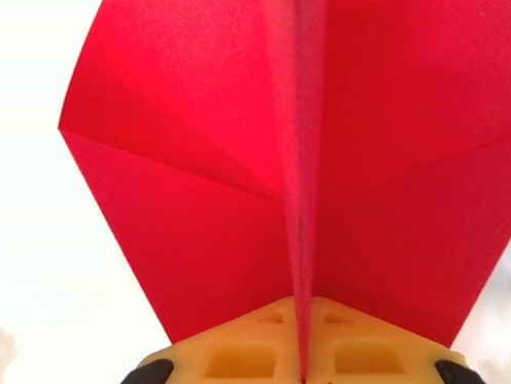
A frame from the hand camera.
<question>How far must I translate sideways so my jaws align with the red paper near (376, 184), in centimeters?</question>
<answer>1.6 to the right</answer>
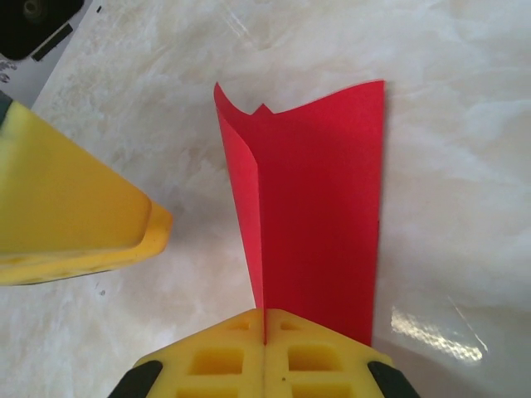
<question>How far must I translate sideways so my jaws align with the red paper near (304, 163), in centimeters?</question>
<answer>1.6 to the right</answer>
